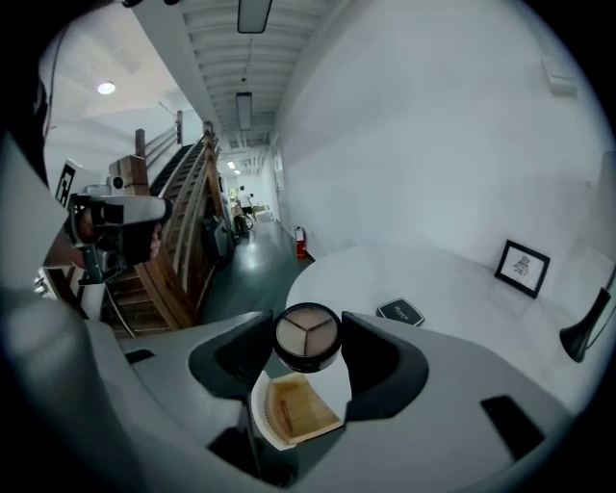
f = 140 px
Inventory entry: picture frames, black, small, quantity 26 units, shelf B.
Is the camera more than 80 centimetres away from pixel (423, 246)?
Answer: No
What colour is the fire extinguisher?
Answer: The fire extinguisher is red.
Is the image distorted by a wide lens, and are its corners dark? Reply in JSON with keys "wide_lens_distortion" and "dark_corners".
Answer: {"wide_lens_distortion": true, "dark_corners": true}
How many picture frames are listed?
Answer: The entry lists 26 units.
From the camera, how far is the round eyeshadow compact at (308, 337)?
Answer: Approx. 9.2 centimetres
How far is pixel (258, 121) from where the picture was taken?
Answer: Approx. 254.7 centimetres
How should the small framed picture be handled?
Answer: Hold it by the edges of its frame and avoid pressing on the front.
